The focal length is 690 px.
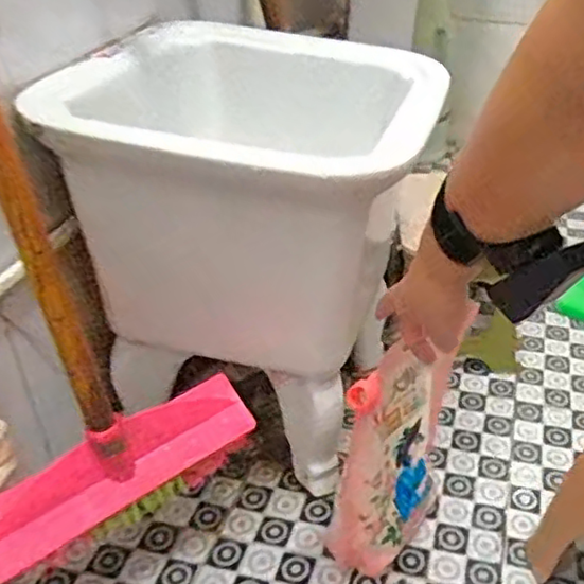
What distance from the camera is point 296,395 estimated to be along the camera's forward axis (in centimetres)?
72.6

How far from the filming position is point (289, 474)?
2.669ft

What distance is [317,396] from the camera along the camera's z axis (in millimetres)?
722

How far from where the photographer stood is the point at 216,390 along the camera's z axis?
0.67m

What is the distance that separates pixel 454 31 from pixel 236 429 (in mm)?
1051

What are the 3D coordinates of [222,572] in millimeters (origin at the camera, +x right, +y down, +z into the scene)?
(-69, 286, 714)

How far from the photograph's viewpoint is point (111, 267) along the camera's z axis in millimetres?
700

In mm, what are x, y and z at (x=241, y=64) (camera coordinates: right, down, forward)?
(-53, -246, 761)

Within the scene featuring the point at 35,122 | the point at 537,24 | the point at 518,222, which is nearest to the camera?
the point at 537,24

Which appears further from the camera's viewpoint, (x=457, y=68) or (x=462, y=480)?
(x=457, y=68)

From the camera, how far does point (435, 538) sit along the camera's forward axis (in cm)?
72.8

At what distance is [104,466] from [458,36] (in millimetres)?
1100

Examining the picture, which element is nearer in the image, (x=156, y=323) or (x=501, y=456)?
(x=156, y=323)

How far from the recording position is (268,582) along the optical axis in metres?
0.70

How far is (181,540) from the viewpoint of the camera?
0.75m

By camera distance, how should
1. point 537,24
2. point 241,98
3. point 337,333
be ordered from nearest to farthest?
point 537,24 → point 337,333 → point 241,98

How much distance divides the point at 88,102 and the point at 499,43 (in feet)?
3.21

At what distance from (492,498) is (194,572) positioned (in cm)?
33.5

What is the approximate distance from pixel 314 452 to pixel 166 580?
0.635 ft

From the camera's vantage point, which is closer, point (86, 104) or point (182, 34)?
point (86, 104)

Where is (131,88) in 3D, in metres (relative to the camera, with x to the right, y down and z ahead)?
(-0.152, -0.197, 0.696)

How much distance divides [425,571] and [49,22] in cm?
76.1

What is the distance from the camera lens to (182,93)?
717mm
